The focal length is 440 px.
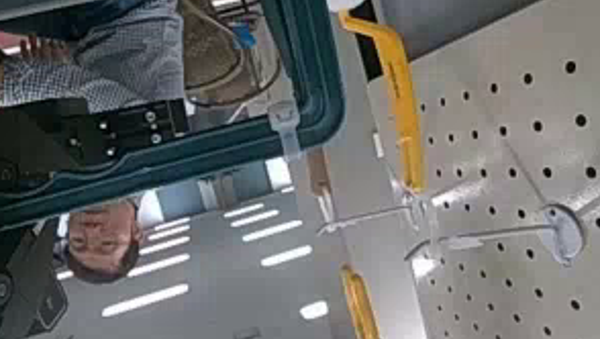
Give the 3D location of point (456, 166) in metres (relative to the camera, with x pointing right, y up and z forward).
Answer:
(0.123, 0.002, 0.366)

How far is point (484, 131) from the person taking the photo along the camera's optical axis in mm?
326

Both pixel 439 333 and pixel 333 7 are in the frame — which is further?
pixel 439 333

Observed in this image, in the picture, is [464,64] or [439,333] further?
[439,333]

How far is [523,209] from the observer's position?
309 millimetres

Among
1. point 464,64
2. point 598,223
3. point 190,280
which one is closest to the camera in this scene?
point 598,223

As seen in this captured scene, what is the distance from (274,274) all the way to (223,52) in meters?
2.610

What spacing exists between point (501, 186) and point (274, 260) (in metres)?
3.817

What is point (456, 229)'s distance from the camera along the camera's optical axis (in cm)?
38.9

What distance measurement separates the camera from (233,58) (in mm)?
1598

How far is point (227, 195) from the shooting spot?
5.163 metres

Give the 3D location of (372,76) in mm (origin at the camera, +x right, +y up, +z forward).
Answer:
(73, 95, 472)

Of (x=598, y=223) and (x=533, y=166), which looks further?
(x=533, y=166)

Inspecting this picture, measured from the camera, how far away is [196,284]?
12.766 ft

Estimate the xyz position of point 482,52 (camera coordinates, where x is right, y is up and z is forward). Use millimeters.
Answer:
(119, 77, 309)

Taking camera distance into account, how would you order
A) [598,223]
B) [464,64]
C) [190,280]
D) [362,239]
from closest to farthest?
[598,223]
[464,64]
[362,239]
[190,280]

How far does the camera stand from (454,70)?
1.120 ft

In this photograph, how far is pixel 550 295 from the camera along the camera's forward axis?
305 millimetres

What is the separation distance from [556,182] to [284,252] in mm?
3928

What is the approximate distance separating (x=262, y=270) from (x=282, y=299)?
1.489ft

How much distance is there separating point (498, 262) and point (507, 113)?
4.66 inches

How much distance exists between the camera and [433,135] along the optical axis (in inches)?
15.19

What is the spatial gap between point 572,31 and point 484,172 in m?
0.120
